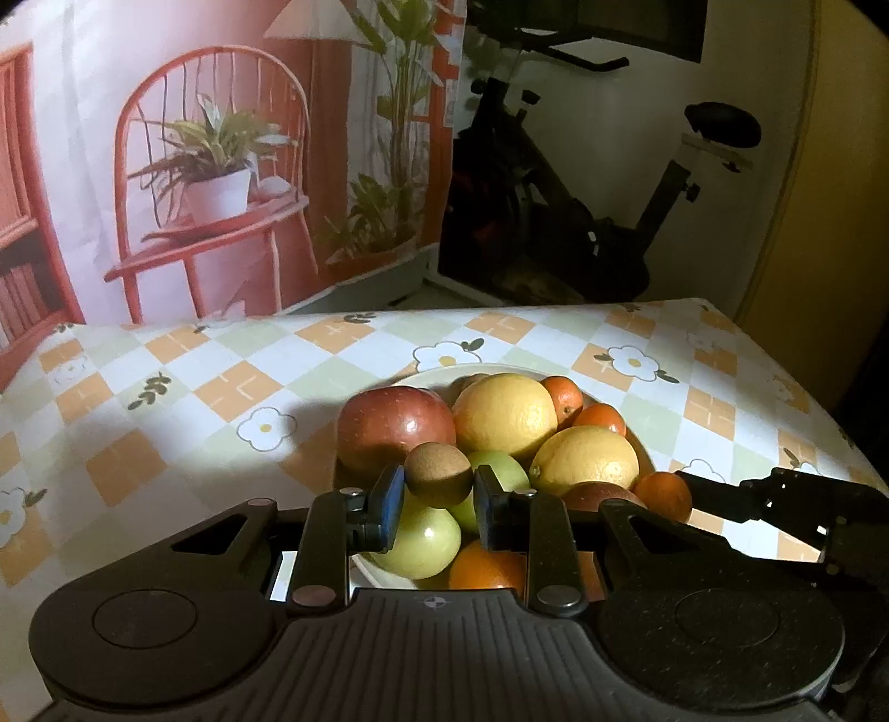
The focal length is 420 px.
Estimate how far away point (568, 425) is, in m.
0.262
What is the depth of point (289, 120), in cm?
67.9
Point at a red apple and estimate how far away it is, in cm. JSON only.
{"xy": [381, 425], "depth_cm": 20.6}
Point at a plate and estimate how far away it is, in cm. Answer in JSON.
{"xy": [439, 379], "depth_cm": 29.5}
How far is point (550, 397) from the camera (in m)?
0.244
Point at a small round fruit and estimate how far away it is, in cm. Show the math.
Position in the image: (436, 470)
Edges: (438, 442), (438, 507)
Apparent size = 507 - 442 = 65 px
Actual size ~ 2.5 cm
Distance from the camera = focal length * actual size / apparent size = 420 * 2.5 / 65 = 16.2 cm
